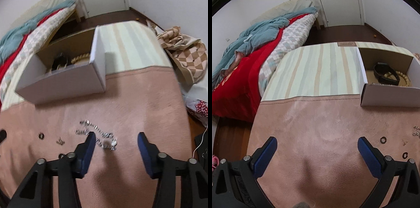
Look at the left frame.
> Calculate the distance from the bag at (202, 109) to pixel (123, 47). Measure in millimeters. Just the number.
474
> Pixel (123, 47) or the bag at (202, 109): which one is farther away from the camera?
bag at (202, 109)
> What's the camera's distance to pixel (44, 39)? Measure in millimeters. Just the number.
570
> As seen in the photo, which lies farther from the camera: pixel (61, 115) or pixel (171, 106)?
pixel (61, 115)
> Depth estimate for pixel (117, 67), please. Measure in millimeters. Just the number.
204
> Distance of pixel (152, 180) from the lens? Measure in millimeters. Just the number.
106
